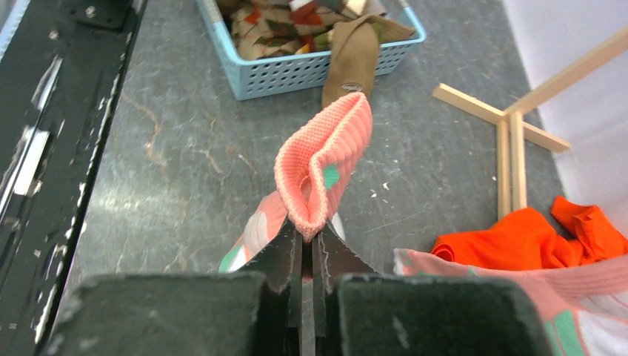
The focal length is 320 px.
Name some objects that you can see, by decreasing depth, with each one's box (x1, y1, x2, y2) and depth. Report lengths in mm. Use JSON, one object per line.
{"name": "wooden stand", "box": [432, 26, 628, 219], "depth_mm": 515}
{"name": "orange cloth", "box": [432, 197, 628, 271], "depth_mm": 403}
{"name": "light blue plastic basket", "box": [196, 0, 427, 100], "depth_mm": 387}
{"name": "black metal rail", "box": [0, 0, 141, 355], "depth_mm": 372}

